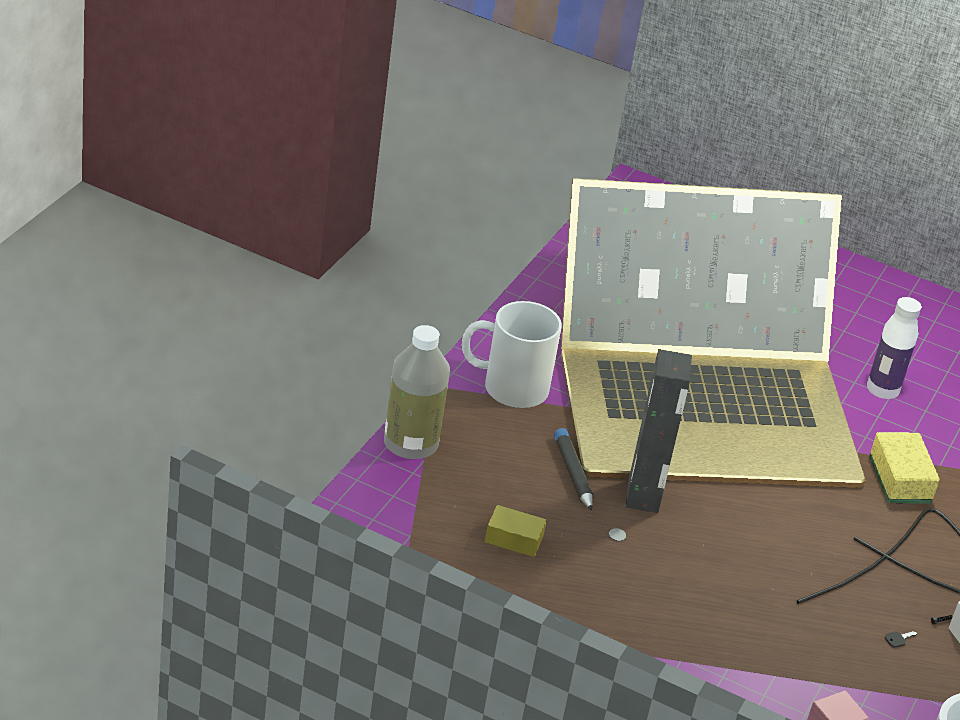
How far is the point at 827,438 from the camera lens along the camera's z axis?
8.755 feet

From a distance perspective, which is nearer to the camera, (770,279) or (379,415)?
(770,279)

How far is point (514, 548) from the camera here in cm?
245.4

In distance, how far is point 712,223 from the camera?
2751mm

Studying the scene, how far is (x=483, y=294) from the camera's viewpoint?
3887mm

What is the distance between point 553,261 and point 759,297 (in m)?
0.30

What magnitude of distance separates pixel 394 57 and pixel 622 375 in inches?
75.79

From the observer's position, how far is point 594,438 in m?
2.61

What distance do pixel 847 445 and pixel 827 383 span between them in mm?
120

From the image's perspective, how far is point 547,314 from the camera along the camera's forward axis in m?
2.65

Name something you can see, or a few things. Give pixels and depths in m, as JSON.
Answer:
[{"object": "block", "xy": [515, 530], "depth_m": 2.445}, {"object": "box", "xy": [658, 430], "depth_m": 2.462}]

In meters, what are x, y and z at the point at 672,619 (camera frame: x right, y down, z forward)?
(0.214, 0.288, 2.404)

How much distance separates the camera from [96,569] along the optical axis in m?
3.23

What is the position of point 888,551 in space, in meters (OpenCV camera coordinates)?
(0.478, 0.224, 2.532)

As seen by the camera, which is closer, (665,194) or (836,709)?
(836,709)

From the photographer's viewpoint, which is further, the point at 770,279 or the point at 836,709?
the point at 770,279

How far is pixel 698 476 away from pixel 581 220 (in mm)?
370

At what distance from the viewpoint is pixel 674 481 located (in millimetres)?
2587
